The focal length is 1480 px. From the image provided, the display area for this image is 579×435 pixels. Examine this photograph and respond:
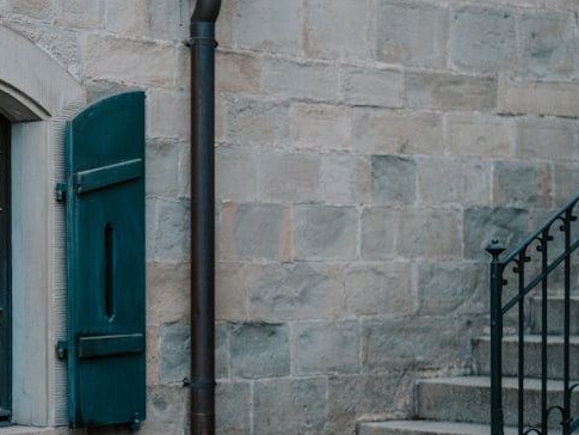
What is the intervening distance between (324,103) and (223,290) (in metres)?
1.10

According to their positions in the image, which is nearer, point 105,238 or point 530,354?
point 105,238

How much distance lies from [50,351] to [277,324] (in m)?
1.37

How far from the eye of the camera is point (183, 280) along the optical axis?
22.3ft

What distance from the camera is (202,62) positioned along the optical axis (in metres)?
6.75

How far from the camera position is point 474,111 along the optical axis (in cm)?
793

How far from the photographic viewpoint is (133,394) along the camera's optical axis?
6.45 meters

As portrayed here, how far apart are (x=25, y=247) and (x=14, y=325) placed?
0.34 meters

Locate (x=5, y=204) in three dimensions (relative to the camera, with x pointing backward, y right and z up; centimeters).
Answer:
(-631, -122, 6)

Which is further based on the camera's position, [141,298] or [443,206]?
[443,206]

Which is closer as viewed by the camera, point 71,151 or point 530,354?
point 71,151

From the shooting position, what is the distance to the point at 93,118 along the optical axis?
20.7 ft

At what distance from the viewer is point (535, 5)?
8.16 meters

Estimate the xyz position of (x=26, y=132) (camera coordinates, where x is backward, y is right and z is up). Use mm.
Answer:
(-6274, -1123, 367)

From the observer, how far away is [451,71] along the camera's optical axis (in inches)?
309

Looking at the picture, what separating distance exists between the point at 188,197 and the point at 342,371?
1.28m

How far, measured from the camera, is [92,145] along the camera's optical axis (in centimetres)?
629

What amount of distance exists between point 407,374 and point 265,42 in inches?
74.6

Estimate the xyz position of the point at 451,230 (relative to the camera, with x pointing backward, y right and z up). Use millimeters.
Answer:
(-7867, 852, -68)

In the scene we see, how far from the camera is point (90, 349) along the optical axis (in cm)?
623

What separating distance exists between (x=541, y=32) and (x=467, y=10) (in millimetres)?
509
